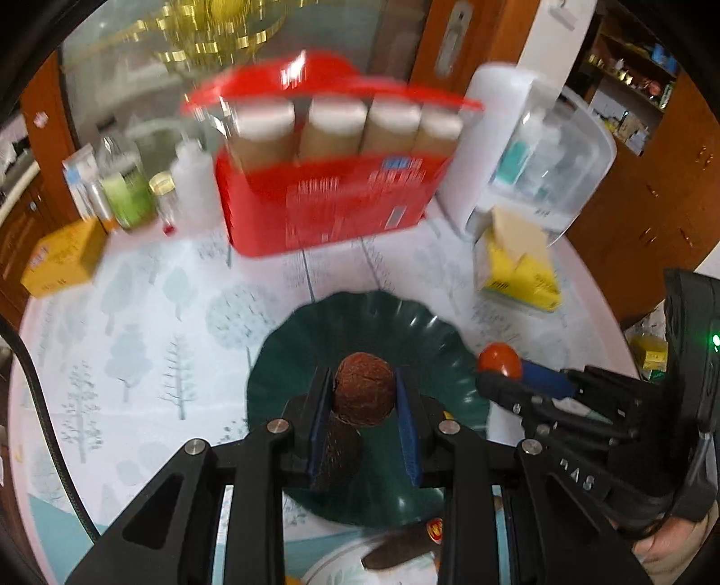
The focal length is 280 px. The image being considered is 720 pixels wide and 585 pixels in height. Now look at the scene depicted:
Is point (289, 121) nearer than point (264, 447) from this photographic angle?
No

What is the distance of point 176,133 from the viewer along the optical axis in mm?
243

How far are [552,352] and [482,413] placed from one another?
187mm

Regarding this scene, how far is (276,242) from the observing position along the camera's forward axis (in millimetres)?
315

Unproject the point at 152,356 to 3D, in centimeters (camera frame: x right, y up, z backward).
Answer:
(-23.0, -5.8, -24.3)

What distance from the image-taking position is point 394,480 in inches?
8.69

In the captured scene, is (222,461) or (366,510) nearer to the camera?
(222,461)

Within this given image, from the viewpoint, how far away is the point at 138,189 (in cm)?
27.7

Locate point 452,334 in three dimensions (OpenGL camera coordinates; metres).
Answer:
(0.104, -0.033, -0.294)

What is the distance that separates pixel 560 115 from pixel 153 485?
2.000ft

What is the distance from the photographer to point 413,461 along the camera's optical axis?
0.073 m

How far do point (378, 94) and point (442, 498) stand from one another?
38.6 centimetres

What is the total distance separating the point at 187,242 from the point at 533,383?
424mm

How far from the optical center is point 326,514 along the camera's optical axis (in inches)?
7.10

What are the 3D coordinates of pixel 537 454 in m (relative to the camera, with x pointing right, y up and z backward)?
(0.053, -0.044, -0.060)

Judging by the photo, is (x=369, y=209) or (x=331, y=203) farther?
(x=369, y=209)

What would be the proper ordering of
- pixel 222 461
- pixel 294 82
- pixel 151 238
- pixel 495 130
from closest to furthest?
pixel 222 461 → pixel 294 82 → pixel 495 130 → pixel 151 238

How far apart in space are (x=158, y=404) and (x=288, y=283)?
20.8 centimetres

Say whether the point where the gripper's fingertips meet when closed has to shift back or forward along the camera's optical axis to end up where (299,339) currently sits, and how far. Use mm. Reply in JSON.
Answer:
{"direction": "forward", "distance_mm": 140}

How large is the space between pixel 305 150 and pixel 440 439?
0.253m

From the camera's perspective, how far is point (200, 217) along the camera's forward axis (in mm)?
333

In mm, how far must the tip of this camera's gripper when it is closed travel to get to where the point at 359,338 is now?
161

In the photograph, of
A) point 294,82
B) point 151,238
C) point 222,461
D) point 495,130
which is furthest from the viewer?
point 151,238

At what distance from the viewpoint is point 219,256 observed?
0.328 meters

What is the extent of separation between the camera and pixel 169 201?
316mm

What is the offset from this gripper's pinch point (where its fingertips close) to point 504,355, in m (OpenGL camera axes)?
(0.090, 0.004, -0.020)

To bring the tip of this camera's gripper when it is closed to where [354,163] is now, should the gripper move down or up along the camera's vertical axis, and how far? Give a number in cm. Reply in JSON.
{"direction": "up", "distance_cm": 17.3}
